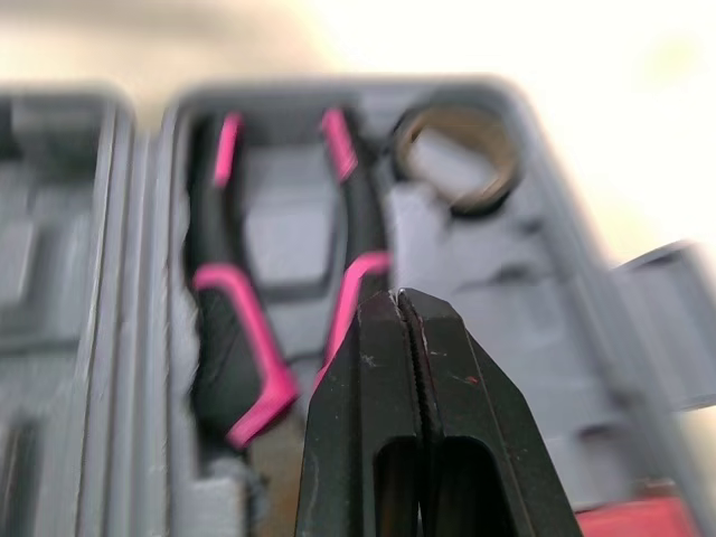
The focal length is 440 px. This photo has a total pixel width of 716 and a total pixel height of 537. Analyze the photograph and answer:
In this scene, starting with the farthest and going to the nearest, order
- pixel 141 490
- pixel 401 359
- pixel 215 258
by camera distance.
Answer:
1. pixel 215 258
2. pixel 141 490
3. pixel 401 359

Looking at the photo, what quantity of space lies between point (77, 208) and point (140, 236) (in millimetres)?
27

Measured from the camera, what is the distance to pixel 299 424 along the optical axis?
0.101m

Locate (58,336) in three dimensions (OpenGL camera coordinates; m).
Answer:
(-0.074, -0.017, -0.107)

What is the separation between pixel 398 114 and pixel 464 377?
0.361 feet

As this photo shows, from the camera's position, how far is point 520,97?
0.152 meters

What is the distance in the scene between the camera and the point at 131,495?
3.40 inches

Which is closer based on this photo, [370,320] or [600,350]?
[370,320]

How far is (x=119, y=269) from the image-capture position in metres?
0.108

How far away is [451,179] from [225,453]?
0.339 ft

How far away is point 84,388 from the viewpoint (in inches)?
3.66

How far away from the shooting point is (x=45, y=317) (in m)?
0.109

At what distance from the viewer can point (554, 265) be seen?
0.131 meters

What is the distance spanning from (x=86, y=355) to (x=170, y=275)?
0.090 ft

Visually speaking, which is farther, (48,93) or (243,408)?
(48,93)

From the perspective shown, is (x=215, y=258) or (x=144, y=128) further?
(x=144, y=128)

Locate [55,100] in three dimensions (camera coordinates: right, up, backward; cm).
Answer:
(-8.7, 4.8, -12.6)

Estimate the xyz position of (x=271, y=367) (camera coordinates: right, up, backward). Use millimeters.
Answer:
(-20, -23, -102)

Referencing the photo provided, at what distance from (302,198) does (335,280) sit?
0.096 feet

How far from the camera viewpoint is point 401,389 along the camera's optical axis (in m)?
0.061

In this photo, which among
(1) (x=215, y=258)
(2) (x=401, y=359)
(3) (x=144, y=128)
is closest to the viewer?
(2) (x=401, y=359)

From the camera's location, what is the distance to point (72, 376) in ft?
0.334

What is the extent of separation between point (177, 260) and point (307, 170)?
50 mm
